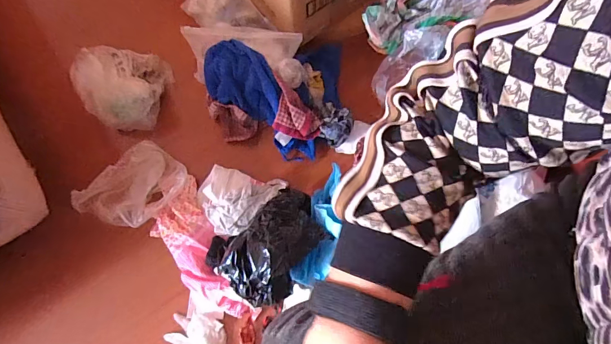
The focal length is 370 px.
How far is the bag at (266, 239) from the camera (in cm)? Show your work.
Endpoints: (210, 267), (310, 196)
True span ≈ 21.3 cm
Span in pixels = √((310 - 210)² + (267 - 196)²) = 123 px
Depth = focal length × true span / span in pixels = 370 × 21.3 / 123 = 64.1 cm
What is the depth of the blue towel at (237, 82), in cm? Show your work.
Endpoints: (204, 59), (280, 96)
True span ≈ 17.2 cm
Span in pixels = √((280 - 204)² + (96 - 59)²) = 85 px
Depth = focal length × true span / span in pixels = 370 × 17.2 / 85 = 74.9 cm
